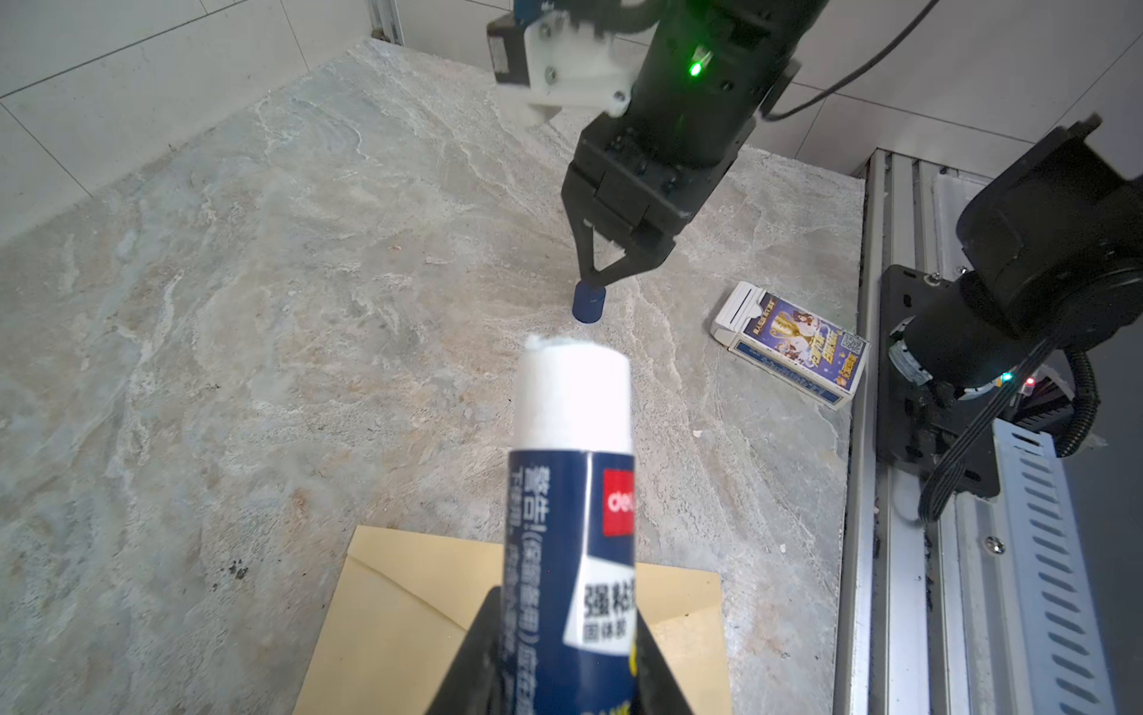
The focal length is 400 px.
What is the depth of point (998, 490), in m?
0.26
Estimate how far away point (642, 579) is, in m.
0.24
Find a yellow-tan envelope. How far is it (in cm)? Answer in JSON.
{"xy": [396, 618], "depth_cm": 22.1}
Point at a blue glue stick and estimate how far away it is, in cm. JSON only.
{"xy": [572, 526], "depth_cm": 6.6}
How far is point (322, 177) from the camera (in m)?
0.42
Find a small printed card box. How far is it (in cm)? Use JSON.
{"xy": [798, 346], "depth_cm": 31.1}
